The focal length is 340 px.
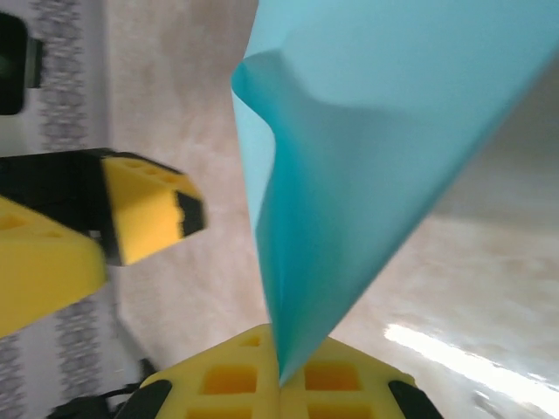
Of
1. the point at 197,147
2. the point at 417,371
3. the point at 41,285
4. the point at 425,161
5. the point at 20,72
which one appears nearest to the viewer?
the point at 41,285

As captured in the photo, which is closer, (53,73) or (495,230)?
(495,230)

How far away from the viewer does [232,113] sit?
0.30m

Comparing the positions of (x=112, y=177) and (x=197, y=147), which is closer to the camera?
(x=112, y=177)

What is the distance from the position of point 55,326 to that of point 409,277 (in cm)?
73.6

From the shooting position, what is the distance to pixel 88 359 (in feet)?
2.37

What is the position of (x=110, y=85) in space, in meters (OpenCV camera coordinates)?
(-0.311, -0.236, 0.626)

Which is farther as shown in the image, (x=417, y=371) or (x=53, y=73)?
(x=53, y=73)

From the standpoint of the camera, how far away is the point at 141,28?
18.40 inches

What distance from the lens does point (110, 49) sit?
0.60 metres

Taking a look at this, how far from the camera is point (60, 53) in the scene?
0.62 m

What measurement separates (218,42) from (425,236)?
0.834ft

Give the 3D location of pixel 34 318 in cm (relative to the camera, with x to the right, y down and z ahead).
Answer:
(-7.0, 3.0, 9.7)

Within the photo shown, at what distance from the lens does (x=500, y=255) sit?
0.15 m

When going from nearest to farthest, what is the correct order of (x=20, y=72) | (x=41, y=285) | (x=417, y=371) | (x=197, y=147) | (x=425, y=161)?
(x=41, y=285), (x=425, y=161), (x=20, y=72), (x=417, y=371), (x=197, y=147)

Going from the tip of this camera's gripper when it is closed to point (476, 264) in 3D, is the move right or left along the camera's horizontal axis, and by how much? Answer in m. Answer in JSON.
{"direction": "right", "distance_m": 0.089}

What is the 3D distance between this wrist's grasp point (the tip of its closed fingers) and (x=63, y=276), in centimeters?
6.6

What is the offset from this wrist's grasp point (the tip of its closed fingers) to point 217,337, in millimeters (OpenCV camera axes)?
(-67, 97, 271)

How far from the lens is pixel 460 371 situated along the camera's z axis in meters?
0.16

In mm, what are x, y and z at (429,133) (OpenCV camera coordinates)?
(56, -30, 129)

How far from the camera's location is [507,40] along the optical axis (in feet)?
0.41

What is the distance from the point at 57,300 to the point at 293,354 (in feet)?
0.24

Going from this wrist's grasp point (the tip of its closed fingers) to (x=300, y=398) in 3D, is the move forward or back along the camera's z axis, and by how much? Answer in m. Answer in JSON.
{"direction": "back", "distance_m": 0.034}

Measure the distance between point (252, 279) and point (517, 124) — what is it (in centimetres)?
22.3

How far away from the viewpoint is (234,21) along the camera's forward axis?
0.954ft

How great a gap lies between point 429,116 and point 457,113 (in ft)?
0.03

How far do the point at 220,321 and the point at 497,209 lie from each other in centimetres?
28.3
